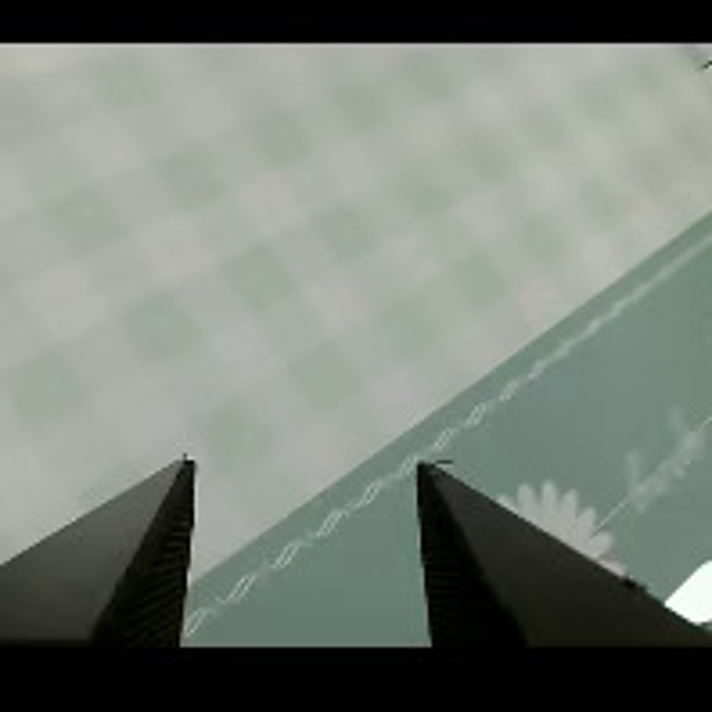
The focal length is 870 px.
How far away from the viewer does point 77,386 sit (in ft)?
1.56

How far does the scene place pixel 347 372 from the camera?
21.93 inches

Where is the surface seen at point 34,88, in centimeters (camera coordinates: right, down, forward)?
(-19.3, -16.1, 51.2)

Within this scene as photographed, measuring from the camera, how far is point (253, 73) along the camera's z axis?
590mm

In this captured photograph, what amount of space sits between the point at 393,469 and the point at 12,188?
0.938 ft

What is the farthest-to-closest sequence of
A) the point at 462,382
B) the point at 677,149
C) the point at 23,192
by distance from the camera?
the point at 677,149
the point at 462,382
the point at 23,192

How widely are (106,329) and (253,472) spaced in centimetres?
12.0

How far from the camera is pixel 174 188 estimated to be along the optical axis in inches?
21.15

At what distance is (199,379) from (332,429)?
0.09m

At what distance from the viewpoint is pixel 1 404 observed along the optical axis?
0.46 meters

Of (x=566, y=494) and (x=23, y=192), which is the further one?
(x=566, y=494)

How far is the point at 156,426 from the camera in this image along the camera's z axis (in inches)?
19.33

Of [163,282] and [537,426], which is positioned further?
[537,426]

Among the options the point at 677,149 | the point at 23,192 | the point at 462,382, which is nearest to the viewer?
the point at 23,192

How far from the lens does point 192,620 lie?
473mm

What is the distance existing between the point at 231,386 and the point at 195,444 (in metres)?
0.04

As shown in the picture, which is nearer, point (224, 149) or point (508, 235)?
point (224, 149)

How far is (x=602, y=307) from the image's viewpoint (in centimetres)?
67.5

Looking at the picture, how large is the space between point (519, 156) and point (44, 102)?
1.179ft

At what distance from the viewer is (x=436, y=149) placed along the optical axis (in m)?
0.65

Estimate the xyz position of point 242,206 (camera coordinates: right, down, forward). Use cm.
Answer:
(-7.3, -9.7, 55.6)

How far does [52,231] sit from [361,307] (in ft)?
0.66

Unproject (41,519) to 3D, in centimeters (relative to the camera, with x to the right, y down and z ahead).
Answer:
(-16.7, 8.7, 45.1)
